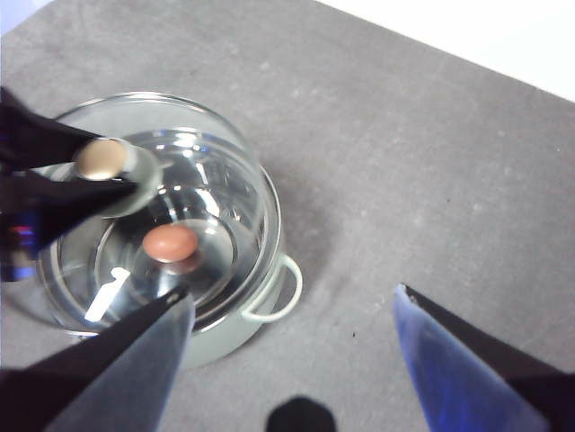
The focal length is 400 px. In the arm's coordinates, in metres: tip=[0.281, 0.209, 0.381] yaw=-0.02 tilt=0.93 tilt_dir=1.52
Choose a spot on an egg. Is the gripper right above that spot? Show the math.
Egg: pixel (172, 244)
Spot straight below the gripper: (272, 414)
Offset right in the picture ≈ -0.119 m
Offset up in the picture ≈ 0.158 m
Picture right, in the arm's axes = (cos(yaw), sin(yaw)) = (cos(-0.02), sin(-0.02)) = (1.000, -0.020)
Picture up, in the arm's axes = (-sin(yaw), cos(yaw)) = (0.020, 1.000)
Move = offset right × picture right + offset up × picture up = -0.119 × (1.000, -0.020) + 0.158 × (0.020, 1.000) = (-0.116, 0.160) m
New position = tip + move = (0.281, 0.209) + (-0.116, 0.160) = (0.165, 0.369) m
Distance to move = √((-0.116)² + 0.160²) = 0.198 m
Lined up (within 0.02 m)? 0.198 ≥ 0.02, so no
